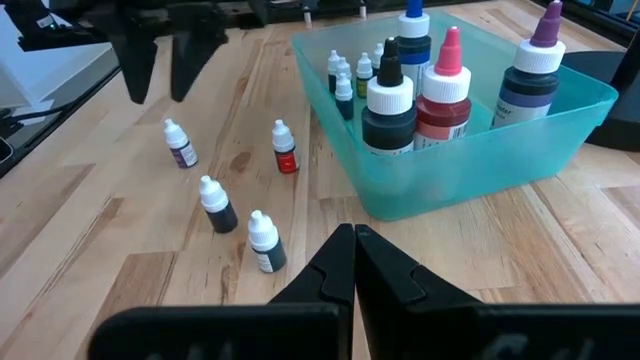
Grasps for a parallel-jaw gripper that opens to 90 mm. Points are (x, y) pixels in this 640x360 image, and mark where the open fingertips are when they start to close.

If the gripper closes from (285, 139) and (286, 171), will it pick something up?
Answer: Yes

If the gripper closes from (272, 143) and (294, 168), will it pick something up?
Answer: Yes

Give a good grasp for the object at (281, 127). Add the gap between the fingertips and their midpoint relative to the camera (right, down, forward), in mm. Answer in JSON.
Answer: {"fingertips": [[268, 148], [303, 160]], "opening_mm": 39, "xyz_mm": [-35, -24, 284]}

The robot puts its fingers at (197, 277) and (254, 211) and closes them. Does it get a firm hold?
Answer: No

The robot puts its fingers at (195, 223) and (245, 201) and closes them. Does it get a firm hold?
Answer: Yes

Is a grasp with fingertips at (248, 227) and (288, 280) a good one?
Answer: Yes

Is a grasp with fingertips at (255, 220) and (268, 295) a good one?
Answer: Yes

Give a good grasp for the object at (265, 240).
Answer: [[239, 263], [297, 241]]

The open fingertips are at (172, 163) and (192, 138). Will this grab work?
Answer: Yes

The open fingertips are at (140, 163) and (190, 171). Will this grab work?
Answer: No

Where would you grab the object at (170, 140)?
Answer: [[161, 159], [203, 143]]

